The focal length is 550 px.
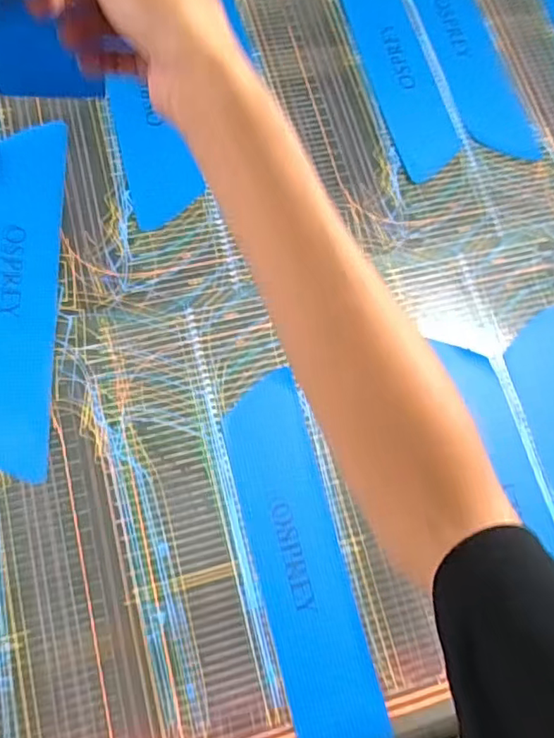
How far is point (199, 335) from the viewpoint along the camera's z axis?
0.723 m

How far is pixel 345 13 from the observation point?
2.971 feet

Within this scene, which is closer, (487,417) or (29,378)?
(29,378)

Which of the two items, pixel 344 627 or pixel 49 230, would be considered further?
pixel 49 230

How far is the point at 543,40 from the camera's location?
96.0cm

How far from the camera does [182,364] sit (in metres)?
0.711

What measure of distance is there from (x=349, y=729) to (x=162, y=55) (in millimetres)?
677

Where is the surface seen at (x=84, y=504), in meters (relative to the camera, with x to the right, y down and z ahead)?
(-0.227, 0.159, 0.647)

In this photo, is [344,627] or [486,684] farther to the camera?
[344,627]

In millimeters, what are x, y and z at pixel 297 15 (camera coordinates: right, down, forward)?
(33, -575, 895)

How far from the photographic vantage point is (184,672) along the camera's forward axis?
0.617 m

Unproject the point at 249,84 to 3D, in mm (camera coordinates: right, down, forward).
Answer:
(-13, -129, 250)

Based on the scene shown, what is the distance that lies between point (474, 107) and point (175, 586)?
839 mm

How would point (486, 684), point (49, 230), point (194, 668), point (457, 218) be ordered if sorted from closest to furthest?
point (486, 684) < point (194, 668) < point (49, 230) < point (457, 218)

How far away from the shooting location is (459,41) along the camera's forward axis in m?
0.931

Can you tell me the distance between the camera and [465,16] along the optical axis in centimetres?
95.0

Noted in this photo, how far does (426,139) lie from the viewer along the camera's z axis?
866mm

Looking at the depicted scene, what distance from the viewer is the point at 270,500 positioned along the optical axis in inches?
26.85

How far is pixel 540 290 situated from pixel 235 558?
576mm

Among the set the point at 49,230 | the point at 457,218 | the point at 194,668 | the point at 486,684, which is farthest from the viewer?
the point at 457,218

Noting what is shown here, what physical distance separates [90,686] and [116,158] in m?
0.668

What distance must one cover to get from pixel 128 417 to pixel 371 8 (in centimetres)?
77.6

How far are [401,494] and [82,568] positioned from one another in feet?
1.568
